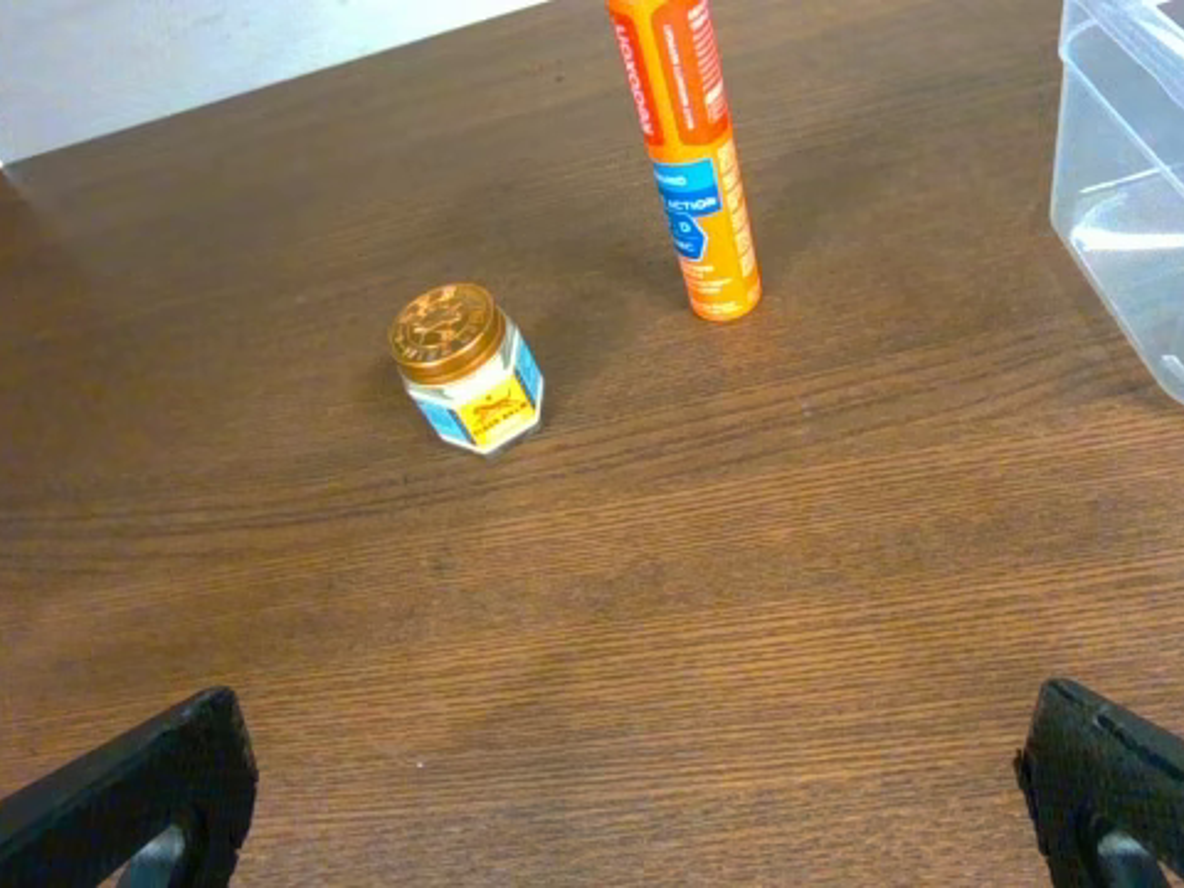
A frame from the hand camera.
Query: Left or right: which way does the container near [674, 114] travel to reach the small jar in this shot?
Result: left
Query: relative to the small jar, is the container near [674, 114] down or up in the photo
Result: up
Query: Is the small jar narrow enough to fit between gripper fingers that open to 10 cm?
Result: yes
